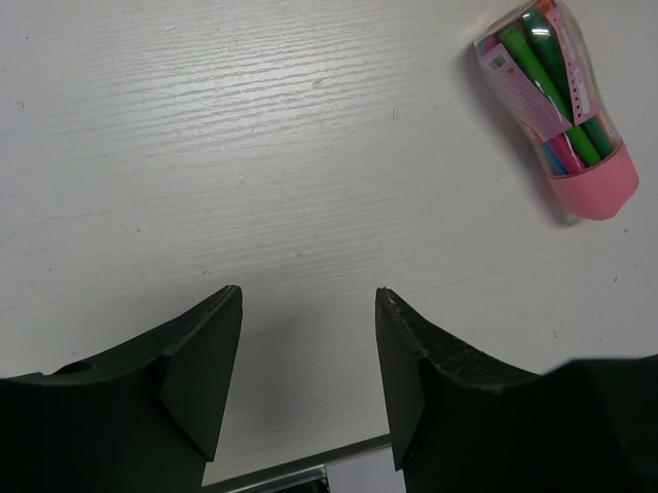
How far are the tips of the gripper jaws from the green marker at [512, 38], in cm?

17.0

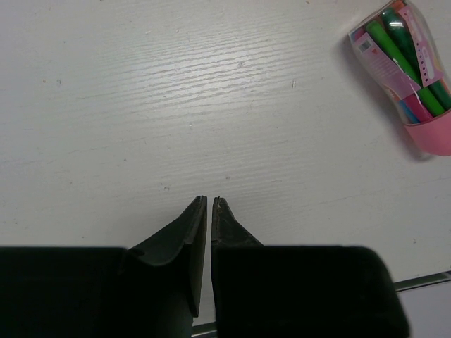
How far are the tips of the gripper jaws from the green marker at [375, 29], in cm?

17.8

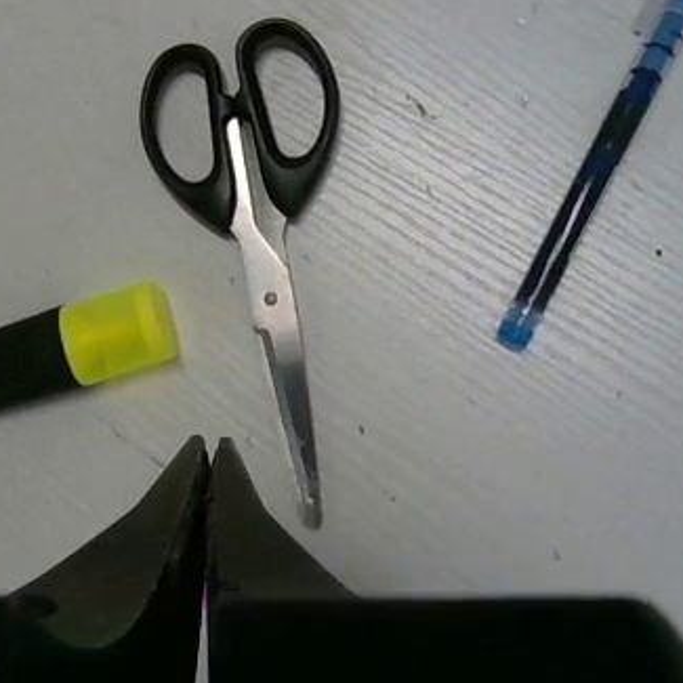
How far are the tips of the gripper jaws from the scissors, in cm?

13.3

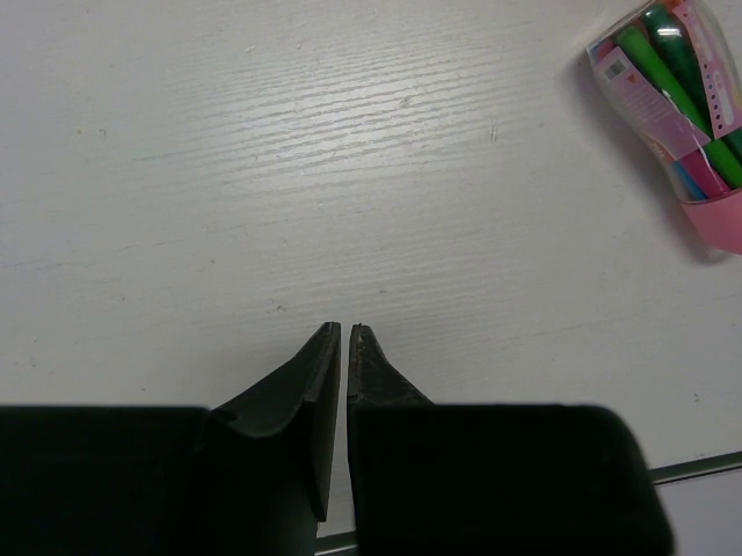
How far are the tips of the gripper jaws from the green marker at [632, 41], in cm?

17.9

